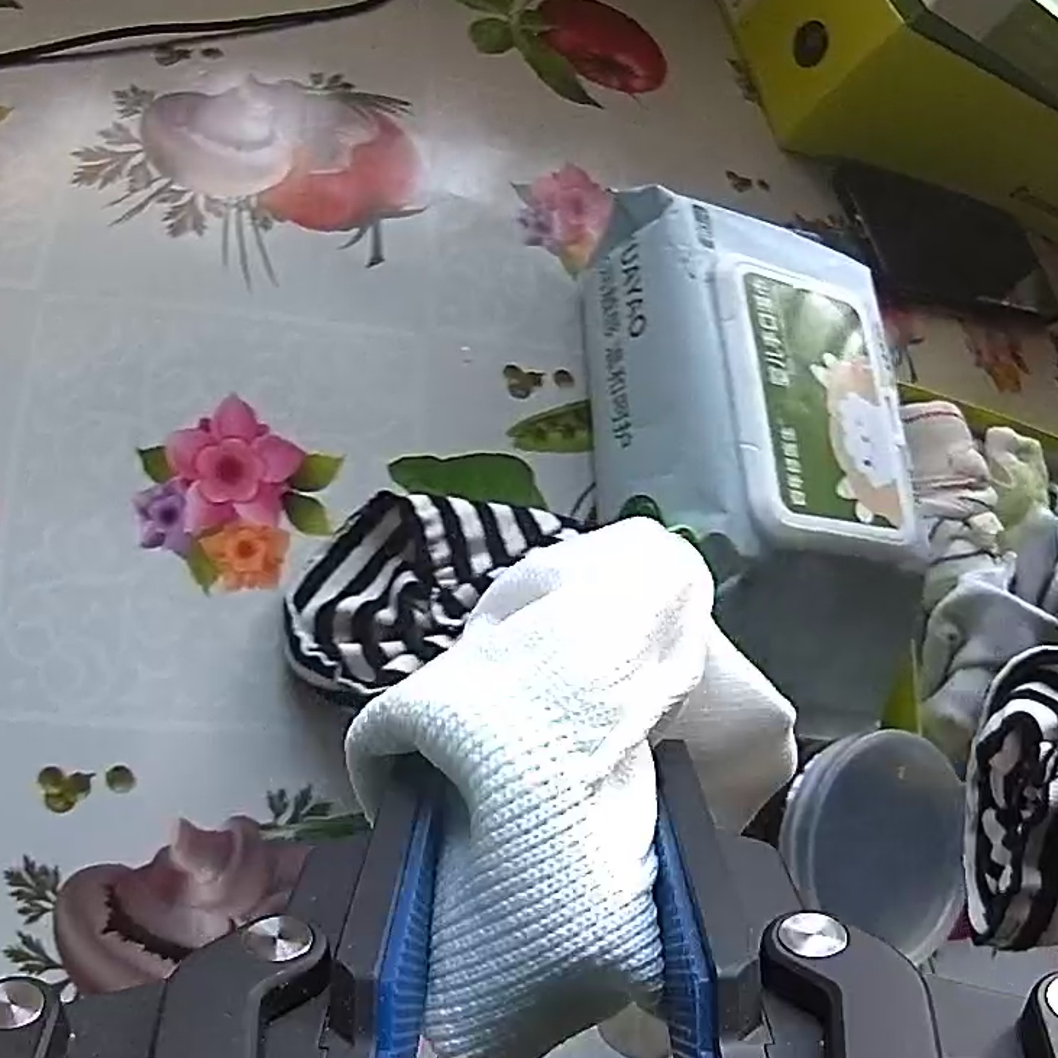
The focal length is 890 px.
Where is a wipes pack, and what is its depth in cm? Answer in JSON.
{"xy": [735, 337], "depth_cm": 25.0}
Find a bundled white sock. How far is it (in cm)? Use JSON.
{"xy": [591, 652], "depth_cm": 10.7}
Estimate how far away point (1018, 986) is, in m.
0.305
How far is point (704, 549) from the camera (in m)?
0.236
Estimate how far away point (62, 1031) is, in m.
0.064
